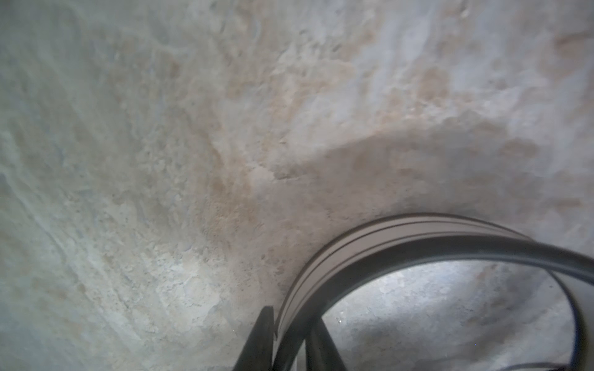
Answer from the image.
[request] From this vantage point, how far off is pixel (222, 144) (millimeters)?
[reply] about 89 millimeters
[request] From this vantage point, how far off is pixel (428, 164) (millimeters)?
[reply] about 92 millimeters
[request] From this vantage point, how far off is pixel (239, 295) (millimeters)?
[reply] about 117 millimeters
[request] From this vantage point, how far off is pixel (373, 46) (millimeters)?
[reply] about 77 millimeters
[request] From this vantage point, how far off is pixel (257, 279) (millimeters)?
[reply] about 114 millimeters
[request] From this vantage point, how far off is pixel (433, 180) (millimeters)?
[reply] about 95 millimeters
